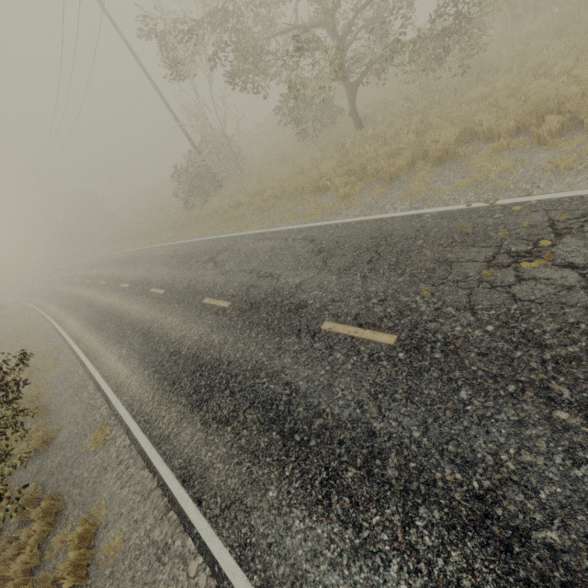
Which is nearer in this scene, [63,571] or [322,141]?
[63,571]

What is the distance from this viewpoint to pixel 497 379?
347cm

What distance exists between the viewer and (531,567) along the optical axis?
2.42 metres

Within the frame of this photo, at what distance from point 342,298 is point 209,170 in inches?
718

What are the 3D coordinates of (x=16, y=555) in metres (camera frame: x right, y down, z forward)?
(-5.41, 5.11, 5.75)

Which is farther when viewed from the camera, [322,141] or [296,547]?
[322,141]

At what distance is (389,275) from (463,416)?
2.94m

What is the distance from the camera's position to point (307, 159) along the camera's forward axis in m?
15.0

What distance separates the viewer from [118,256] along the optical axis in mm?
23797

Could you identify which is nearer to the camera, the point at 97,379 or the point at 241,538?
the point at 241,538

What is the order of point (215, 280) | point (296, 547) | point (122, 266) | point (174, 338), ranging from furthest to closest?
point (122, 266), point (215, 280), point (174, 338), point (296, 547)

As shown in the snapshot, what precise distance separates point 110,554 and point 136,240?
26013 mm

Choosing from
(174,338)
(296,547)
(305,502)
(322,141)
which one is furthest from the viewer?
(322,141)

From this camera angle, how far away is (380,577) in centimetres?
286

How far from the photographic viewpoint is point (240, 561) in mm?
3648

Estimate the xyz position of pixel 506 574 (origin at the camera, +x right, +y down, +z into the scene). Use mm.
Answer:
(1780, 2349, 2461)

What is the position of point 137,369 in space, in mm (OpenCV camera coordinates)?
(-4525, 2189, 8492)

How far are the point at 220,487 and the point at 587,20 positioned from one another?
16.4 metres

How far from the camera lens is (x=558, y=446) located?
2.82 meters

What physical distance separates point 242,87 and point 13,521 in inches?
591

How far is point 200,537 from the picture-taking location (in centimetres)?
416

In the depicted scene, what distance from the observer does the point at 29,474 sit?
796cm

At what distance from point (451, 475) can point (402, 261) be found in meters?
3.78
